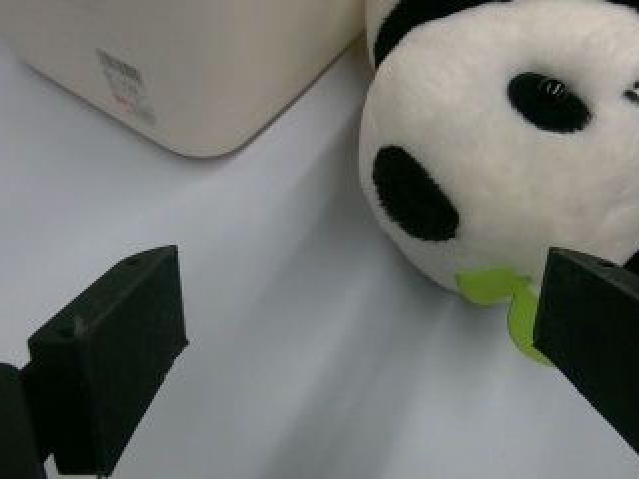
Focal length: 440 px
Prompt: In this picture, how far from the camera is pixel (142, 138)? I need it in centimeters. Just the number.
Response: 24.2

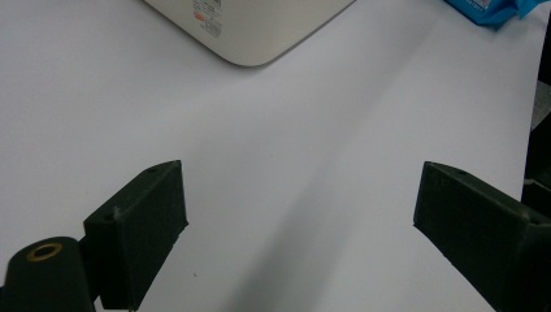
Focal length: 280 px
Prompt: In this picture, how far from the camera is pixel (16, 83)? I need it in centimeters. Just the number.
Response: 19.0

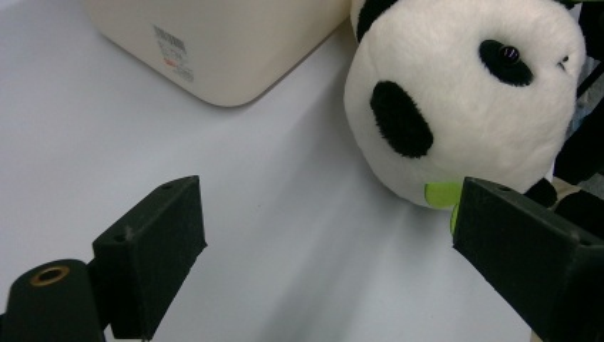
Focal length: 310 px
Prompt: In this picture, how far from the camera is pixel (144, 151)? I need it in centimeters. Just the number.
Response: 21.4

